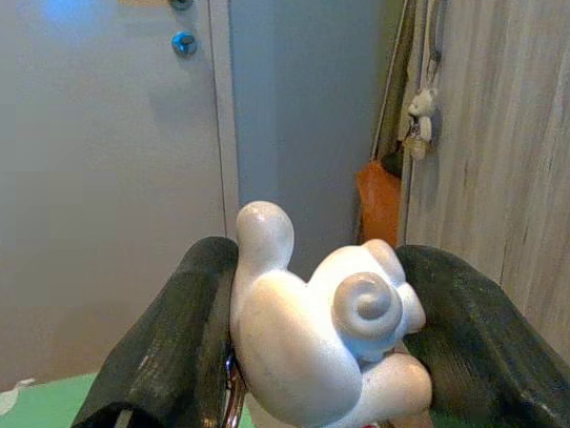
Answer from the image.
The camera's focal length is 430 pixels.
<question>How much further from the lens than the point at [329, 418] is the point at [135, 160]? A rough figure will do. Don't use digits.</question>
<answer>Seventy-nine centimetres</answer>
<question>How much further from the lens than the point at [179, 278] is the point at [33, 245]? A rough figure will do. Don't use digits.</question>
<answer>Seventy-five centimetres</answer>
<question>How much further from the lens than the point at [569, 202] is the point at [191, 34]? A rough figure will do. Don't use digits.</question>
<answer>Thirty-two centimetres</answer>
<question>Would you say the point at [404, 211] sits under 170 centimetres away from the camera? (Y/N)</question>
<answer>Y</answer>
